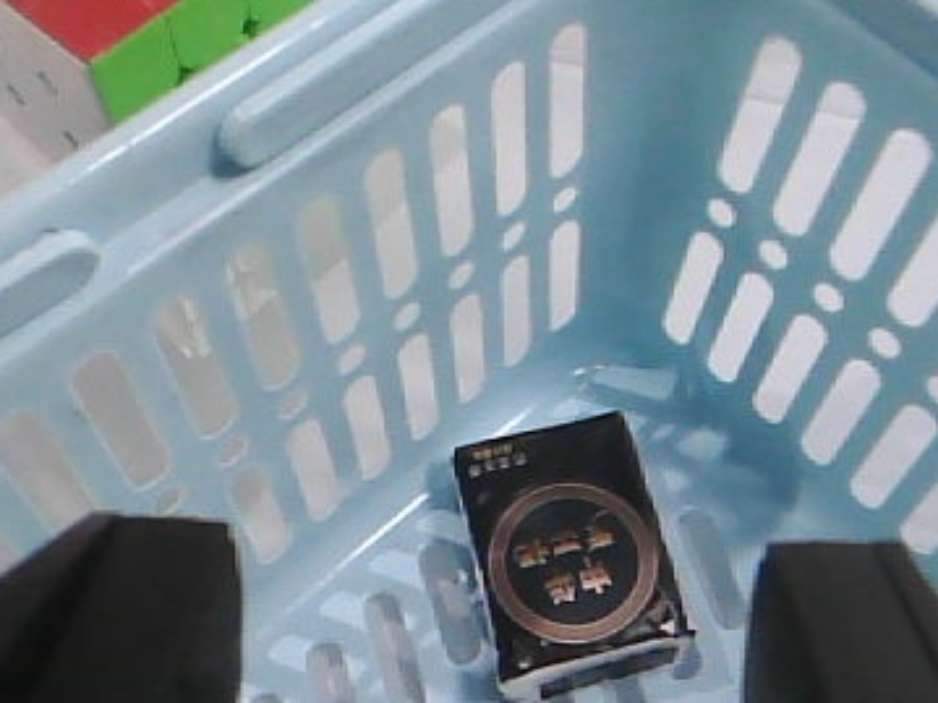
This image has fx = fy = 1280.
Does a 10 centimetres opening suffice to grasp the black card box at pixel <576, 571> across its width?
Yes.
